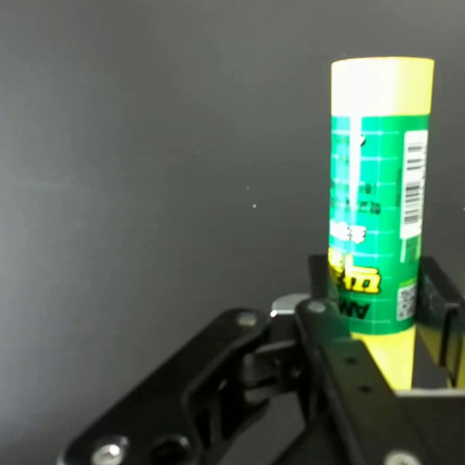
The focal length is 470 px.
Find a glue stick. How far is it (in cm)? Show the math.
Pixel: (380, 194)
Edge pixels: (328, 221), (422, 223)
Apparent span = √((422 - 328)² + (223 - 221)²) = 94 px
Physical span ≈ 3.1 cm
Depth = focal length × physical span / apparent span = 470 × 3.1 / 94 = 15.5 cm
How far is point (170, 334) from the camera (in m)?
0.297
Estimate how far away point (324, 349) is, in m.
0.101
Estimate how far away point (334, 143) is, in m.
0.154
